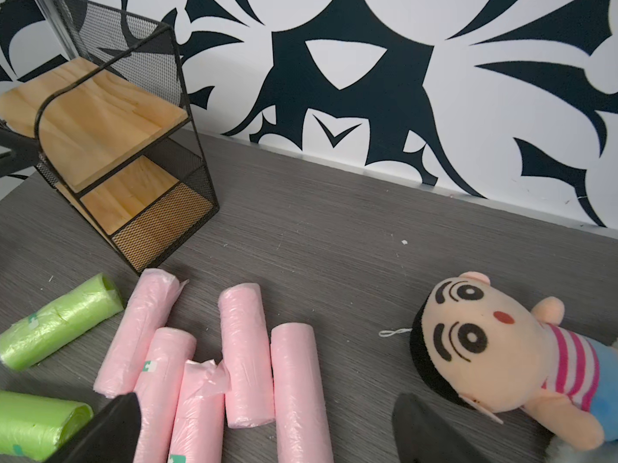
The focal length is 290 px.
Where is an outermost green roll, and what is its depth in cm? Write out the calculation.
Location: (72, 314)
Endpoints: (47, 304), (68, 341)
Apparent size = sqrt((68 - 47)**2 + (341 - 304)**2) = 43 px
True size ~ 5.1 cm
Depth = focal length * true size / apparent size = 290 * 5.1 / 43 = 34.4 cm
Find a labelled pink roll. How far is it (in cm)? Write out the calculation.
Location: (305, 449)
Endpoints: (275, 412), (325, 409)
Apparent size = sqrt((325 - 275)**2 + (412 - 409)**2) = 50 px
True size ~ 4.7 cm
Depth = focal length * true size / apparent size = 290 * 4.7 / 50 = 27.3 cm
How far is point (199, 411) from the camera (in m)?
0.278
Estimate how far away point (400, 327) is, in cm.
34.9
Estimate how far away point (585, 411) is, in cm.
23.0
